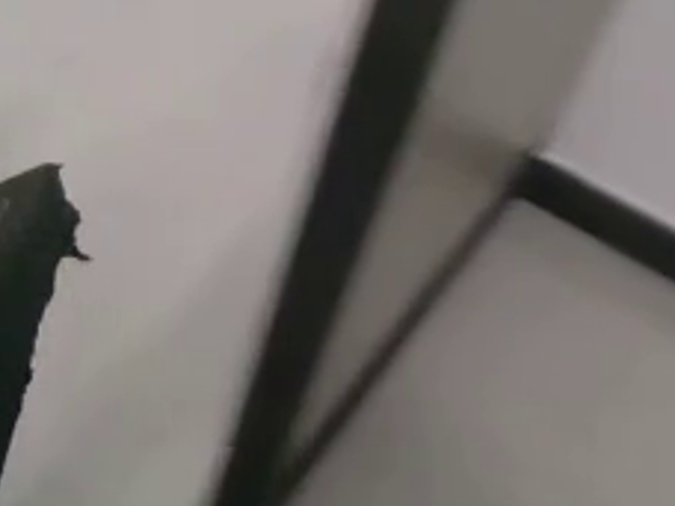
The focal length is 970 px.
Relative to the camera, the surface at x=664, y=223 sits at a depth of one hundred twenty-one centimetres.
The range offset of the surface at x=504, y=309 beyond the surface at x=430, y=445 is seventeen centimetres.
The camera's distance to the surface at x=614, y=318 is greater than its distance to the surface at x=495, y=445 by nineteen centimetres.
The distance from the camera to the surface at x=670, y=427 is one hundred eleven centimetres.
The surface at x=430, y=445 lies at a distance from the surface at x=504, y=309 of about twenty-four centimetres.
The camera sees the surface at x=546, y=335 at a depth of one hundred fifteen centimetres.
